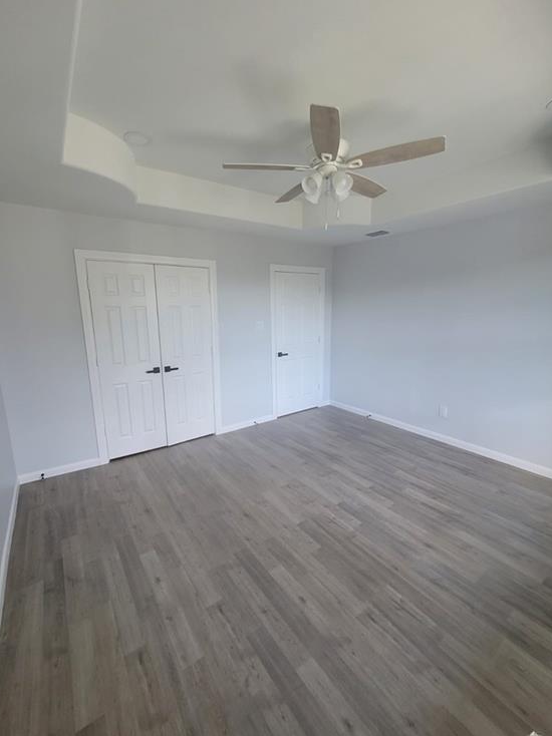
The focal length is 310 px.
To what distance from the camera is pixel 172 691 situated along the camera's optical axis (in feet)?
4.44

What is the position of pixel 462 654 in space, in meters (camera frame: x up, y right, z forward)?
(-1.36, 0.88, 1.50)

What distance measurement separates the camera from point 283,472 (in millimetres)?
3163

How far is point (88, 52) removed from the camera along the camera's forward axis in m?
1.46

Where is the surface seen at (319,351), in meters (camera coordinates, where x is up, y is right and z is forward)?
(0.26, 0.69, 5.02)

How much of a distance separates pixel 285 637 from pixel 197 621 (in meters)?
0.47

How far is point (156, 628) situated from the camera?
1624 millimetres

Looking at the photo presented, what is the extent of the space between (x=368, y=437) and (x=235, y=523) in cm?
217

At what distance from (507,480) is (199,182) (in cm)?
400

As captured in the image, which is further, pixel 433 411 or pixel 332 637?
pixel 433 411

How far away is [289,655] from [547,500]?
2520 millimetres

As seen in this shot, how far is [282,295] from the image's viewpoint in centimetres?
439

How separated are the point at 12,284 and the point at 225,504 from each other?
2.66 metres

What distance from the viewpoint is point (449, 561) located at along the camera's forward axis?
205 cm

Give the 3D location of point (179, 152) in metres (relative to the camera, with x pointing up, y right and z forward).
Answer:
(1.66, -0.75, 2.42)

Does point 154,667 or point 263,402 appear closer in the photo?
point 154,667

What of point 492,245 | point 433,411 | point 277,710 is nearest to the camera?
point 277,710

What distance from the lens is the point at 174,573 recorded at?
1968mm

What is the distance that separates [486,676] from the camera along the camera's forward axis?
1.41m

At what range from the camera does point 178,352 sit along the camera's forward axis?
364 centimetres

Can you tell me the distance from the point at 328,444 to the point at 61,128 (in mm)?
3522

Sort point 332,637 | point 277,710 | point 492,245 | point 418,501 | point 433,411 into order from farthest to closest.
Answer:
point 433,411 → point 492,245 → point 418,501 → point 332,637 → point 277,710

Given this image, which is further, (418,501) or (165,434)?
(165,434)
